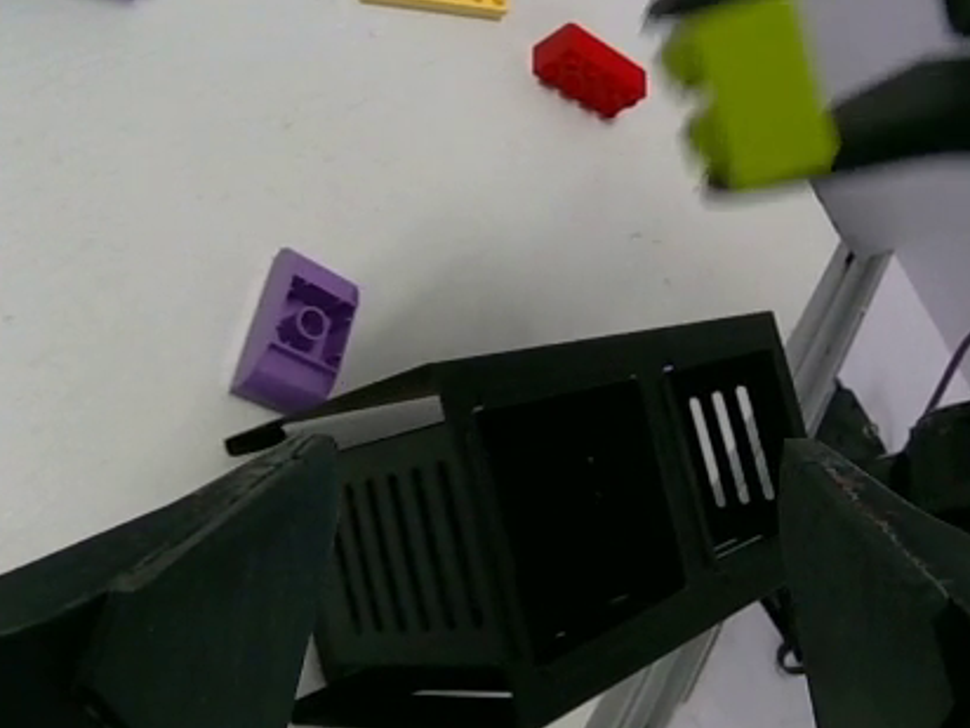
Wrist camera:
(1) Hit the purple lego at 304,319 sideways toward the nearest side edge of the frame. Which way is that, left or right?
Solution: left
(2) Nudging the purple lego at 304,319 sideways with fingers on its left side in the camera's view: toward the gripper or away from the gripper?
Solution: toward the gripper
